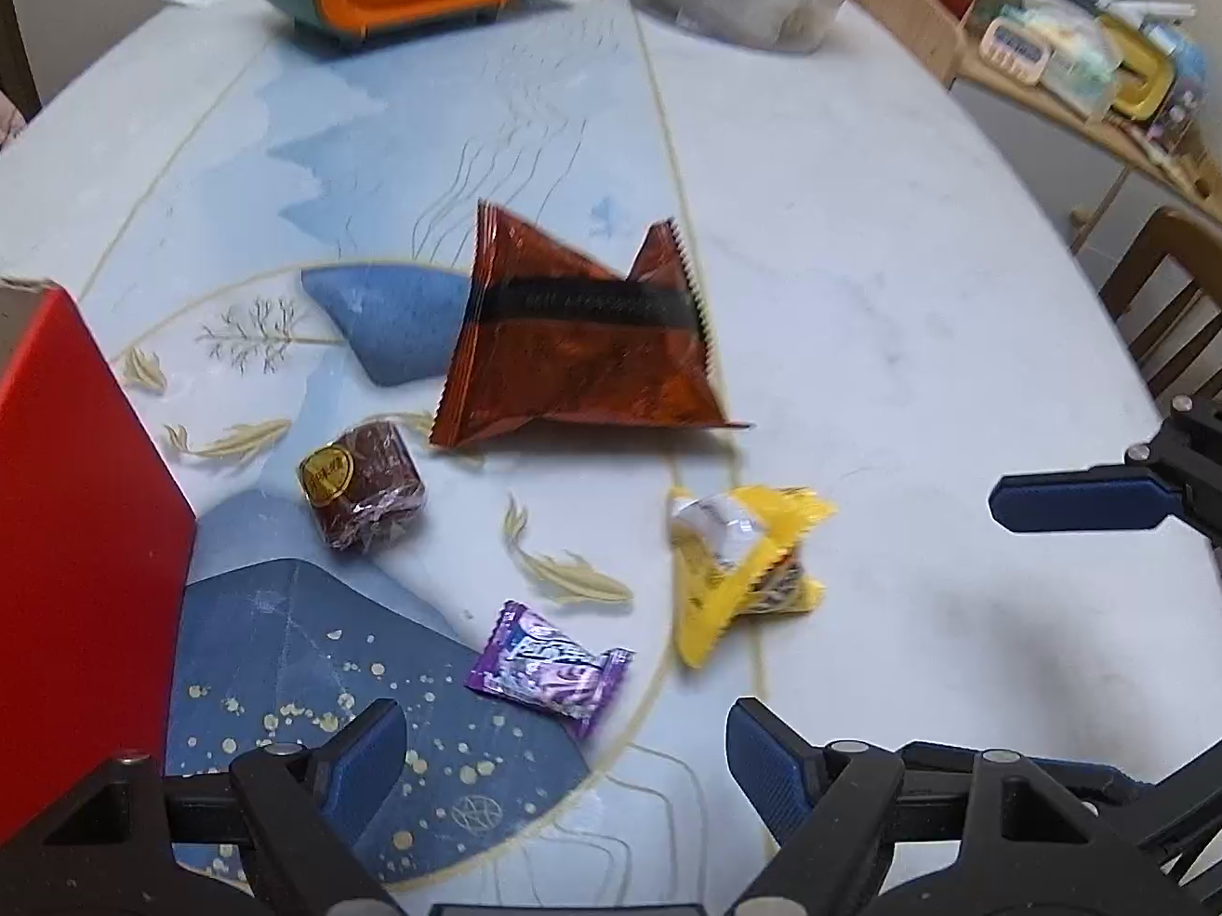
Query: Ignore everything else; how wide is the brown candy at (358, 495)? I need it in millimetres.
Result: 34
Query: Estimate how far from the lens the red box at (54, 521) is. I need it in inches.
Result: 4.8
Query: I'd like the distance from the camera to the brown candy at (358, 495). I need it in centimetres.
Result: 19.4
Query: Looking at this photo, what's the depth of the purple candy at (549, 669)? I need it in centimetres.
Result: 19.3
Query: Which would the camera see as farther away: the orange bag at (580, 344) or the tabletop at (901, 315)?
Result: tabletop
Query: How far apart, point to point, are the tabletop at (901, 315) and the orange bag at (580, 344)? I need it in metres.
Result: 0.195
